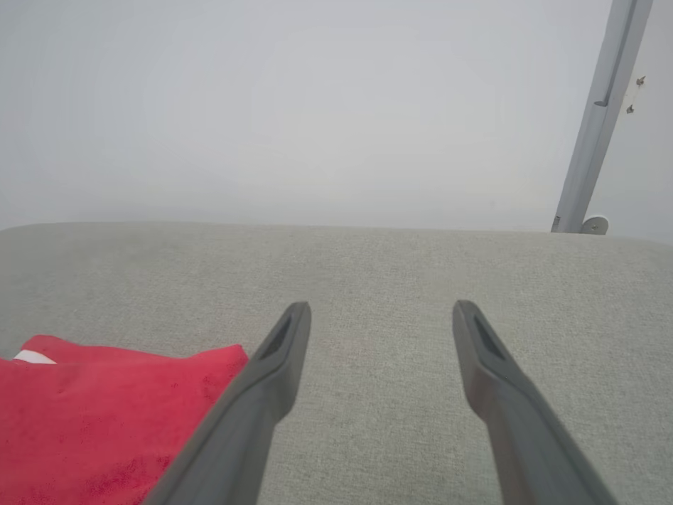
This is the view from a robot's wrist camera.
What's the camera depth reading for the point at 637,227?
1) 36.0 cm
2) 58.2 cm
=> 2) 58.2 cm
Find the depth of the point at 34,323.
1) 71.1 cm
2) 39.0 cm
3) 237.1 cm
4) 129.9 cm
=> 2) 39.0 cm
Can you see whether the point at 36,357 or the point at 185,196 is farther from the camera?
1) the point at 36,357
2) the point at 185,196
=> 2) the point at 185,196
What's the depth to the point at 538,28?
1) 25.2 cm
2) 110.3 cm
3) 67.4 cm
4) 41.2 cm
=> 4) 41.2 cm
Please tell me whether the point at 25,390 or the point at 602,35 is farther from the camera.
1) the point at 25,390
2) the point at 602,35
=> 2) the point at 602,35
